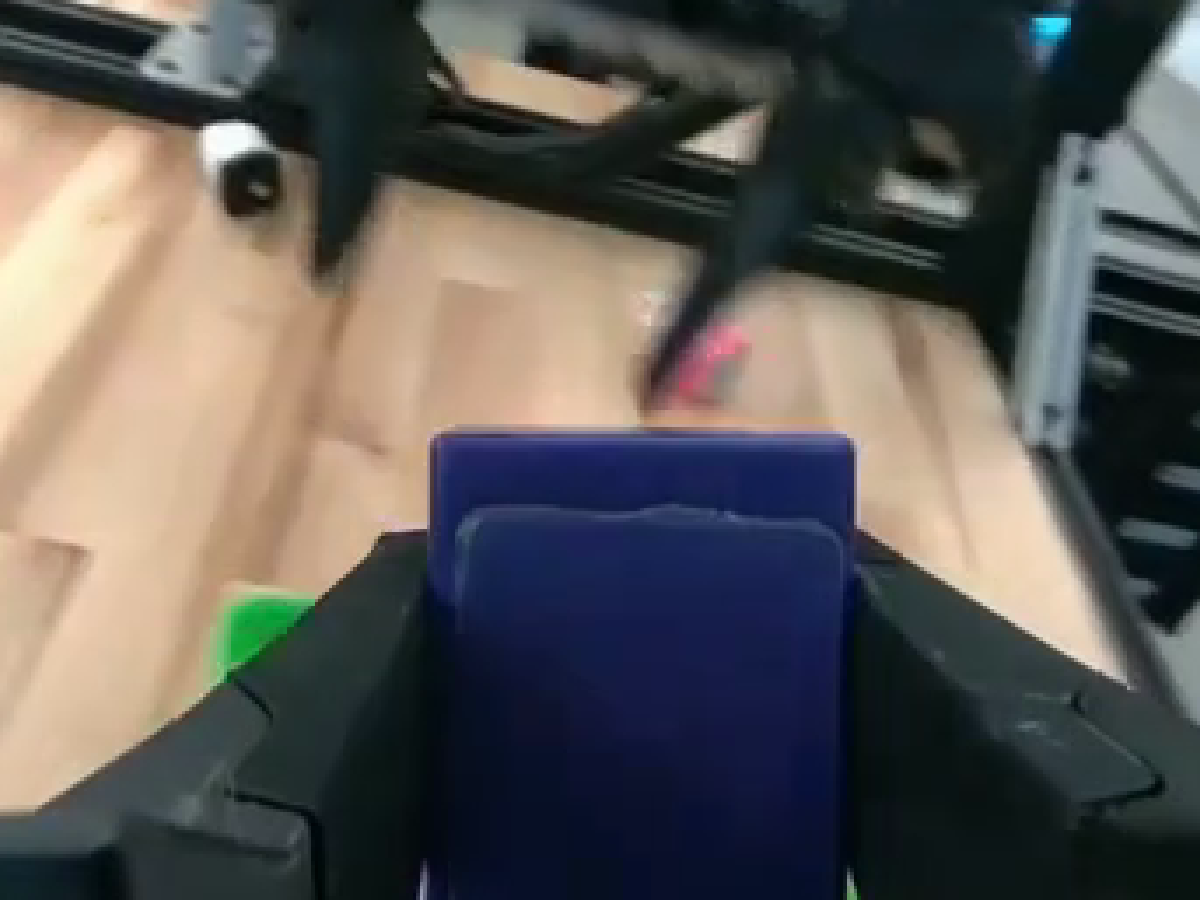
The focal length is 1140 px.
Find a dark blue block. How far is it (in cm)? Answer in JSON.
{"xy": [638, 870], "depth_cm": 8.5}
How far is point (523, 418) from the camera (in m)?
0.450
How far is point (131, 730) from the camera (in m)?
0.307
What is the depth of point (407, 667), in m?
0.081
